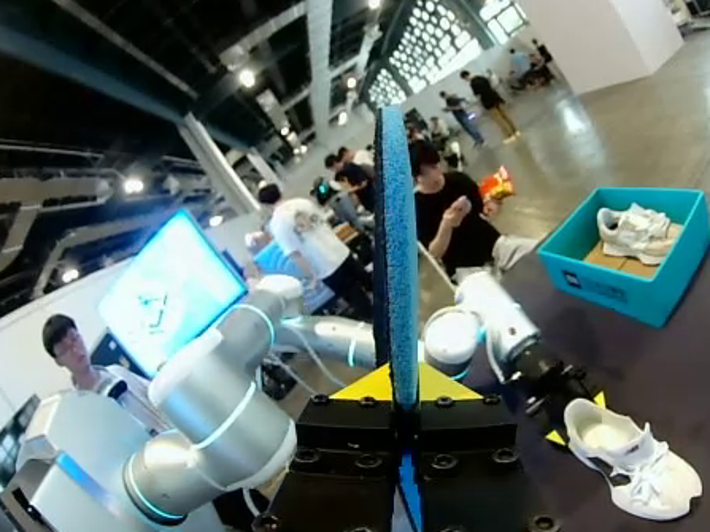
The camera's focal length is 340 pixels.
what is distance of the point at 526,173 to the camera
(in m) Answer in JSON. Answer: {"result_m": 3.70}
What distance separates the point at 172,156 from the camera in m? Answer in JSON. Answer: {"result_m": 6.29}
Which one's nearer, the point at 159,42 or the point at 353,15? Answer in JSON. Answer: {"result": "point at 159,42"}
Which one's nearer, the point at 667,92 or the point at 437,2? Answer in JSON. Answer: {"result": "point at 667,92"}
